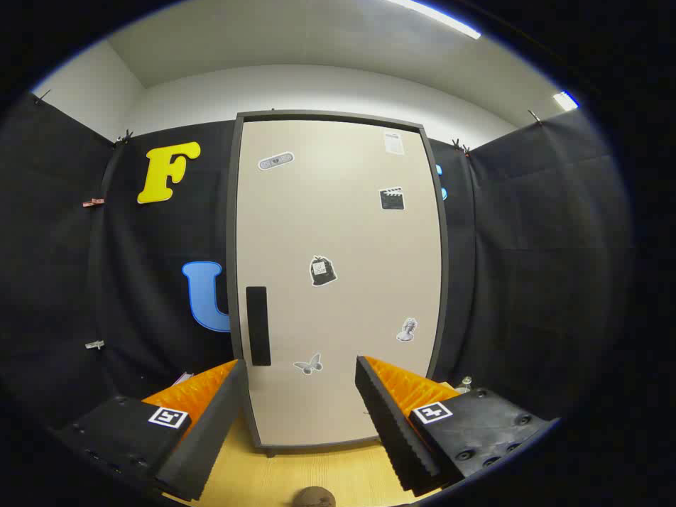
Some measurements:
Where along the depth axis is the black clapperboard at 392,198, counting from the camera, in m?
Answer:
0.397 m from the camera.
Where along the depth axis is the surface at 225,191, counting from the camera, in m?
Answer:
0.755 m from the camera.
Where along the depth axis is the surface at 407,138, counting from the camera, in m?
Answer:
0.413 m from the camera.
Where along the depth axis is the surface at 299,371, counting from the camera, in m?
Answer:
0.356 m from the camera.
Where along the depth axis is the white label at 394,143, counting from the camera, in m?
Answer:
0.407 m from the camera.
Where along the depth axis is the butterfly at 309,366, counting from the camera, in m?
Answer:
0.359 m from the camera.
